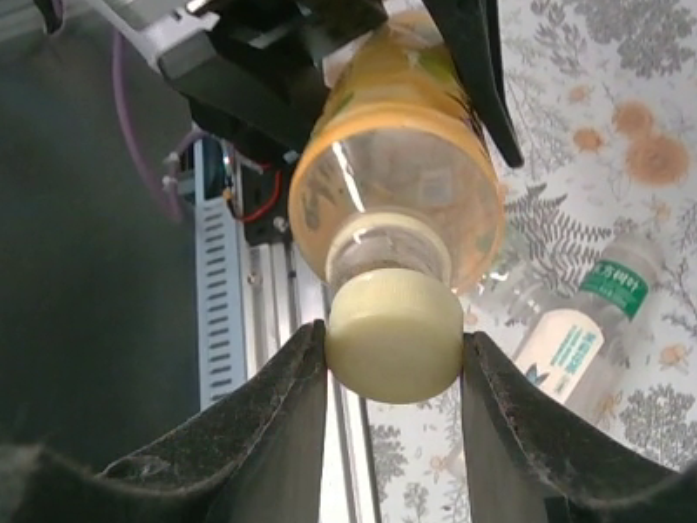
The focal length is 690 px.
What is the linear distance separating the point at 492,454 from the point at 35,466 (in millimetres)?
67

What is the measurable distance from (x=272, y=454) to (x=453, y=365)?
0.063 metres

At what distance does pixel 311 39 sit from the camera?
0.858 ft

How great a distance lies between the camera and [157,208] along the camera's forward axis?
651 millimetres

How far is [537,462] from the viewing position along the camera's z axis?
0.076 m

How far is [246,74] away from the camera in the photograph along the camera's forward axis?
0.746 feet

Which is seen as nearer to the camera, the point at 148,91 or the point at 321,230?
the point at 321,230

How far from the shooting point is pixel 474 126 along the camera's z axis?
0.697 ft

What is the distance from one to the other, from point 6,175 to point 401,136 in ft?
2.183

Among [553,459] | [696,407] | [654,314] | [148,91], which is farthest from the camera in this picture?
[148,91]

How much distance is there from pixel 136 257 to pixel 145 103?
0.573 feet

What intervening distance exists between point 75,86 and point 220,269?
308mm

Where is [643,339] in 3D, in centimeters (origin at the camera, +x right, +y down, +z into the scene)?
(20.6, 5.4, 46.2)

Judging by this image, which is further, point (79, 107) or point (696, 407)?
point (79, 107)

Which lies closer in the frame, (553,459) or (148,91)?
(553,459)

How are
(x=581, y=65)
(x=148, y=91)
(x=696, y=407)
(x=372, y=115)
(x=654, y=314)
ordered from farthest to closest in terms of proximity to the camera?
(x=148, y=91) → (x=581, y=65) → (x=654, y=314) → (x=696, y=407) → (x=372, y=115)

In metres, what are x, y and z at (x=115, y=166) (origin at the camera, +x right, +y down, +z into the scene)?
(-0.226, -0.093, 0.689)

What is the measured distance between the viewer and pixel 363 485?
1.602 feet

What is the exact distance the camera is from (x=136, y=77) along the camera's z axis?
28.76 inches

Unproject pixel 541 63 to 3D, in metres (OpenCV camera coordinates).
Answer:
(0.166, -0.170, 0.576)

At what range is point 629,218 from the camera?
0.498m

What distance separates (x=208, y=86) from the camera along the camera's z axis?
0.746 ft

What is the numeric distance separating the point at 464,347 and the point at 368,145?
0.069 m
